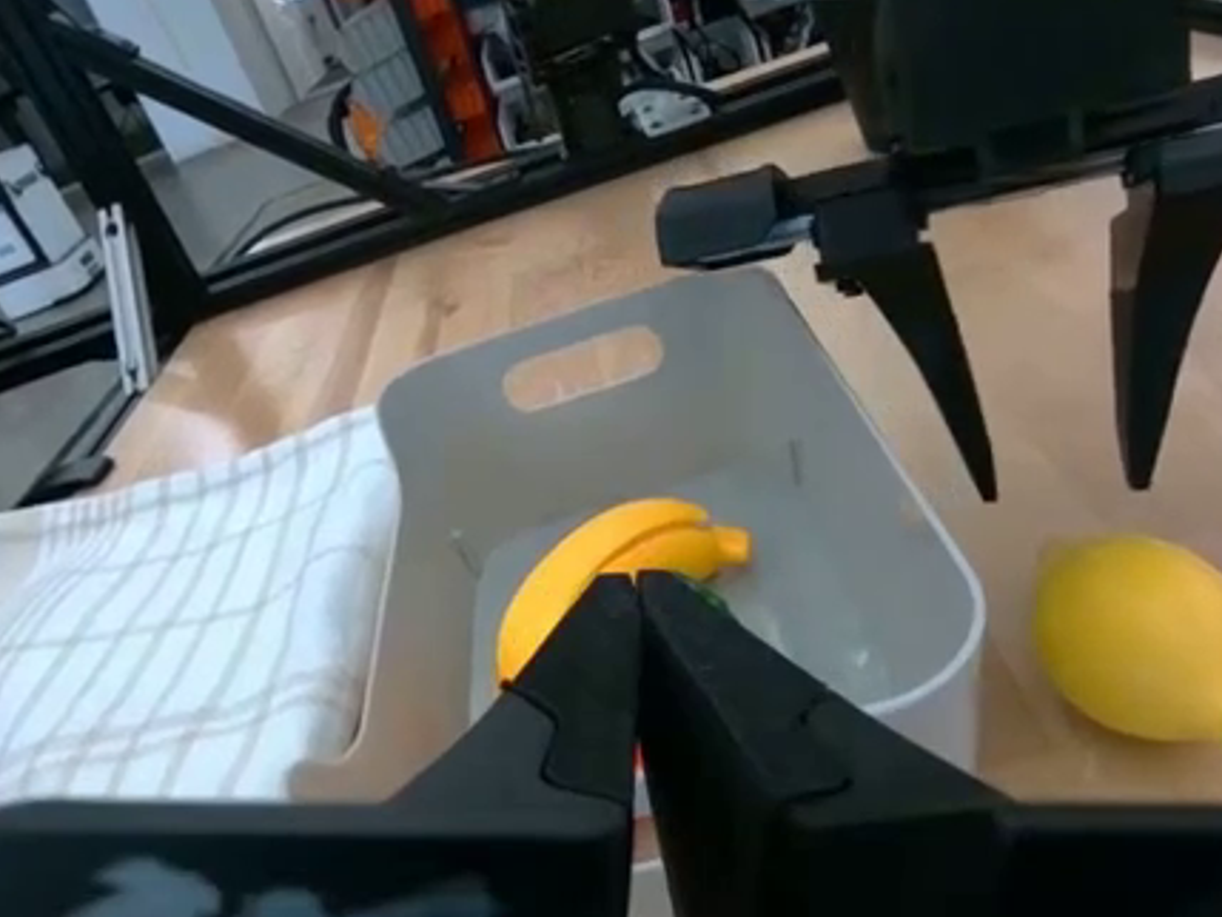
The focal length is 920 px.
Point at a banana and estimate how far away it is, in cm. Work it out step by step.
Pixel: (645, 533)
Edge pixels: (502, 623), (708, 520)
Apparent size = √((708 − 502)² + (623 − 520)²) = 230 px
Physical size ≈ 7.4 cm
Depth = focal length × physical size ÷ apparent size = 920 × 7.4 ÷ 230 = 29.6 cm
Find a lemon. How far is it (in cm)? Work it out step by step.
Pixel: (1146, 627)
Edge pixels: (1149, 539), (1149, 739)
Apparent size = 739 − 539 = 200 px
Physical size ≈ 4.5 cm
Depth = focal length × physical size ÷ apparent size = 920 × 4.5 ÷ 200 = 20.7 cm
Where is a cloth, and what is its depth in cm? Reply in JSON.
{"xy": [141, 662], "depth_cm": 34.5}
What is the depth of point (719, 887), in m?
0.070
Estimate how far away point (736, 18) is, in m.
2.290
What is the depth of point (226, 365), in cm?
64.5
